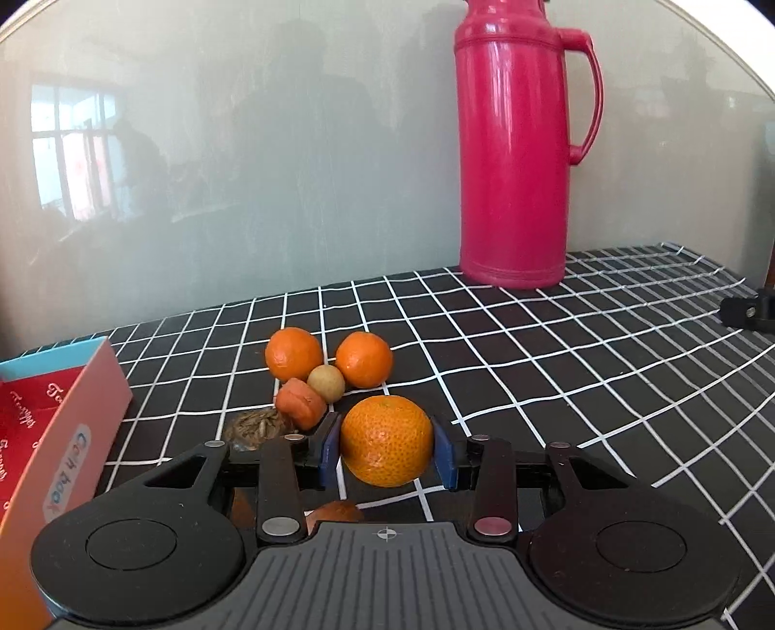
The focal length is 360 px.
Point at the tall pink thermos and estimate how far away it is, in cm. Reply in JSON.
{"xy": [516, 145], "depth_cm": 32.1}
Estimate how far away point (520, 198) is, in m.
0.347
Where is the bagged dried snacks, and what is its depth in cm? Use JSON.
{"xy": [256, 427], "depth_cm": 18.7}
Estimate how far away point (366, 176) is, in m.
0.411
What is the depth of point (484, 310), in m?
0.343
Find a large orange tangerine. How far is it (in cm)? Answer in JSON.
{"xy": [386, 440], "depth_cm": 12.3}
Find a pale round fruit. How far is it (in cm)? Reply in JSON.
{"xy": [327, 384], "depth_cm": 22.9}
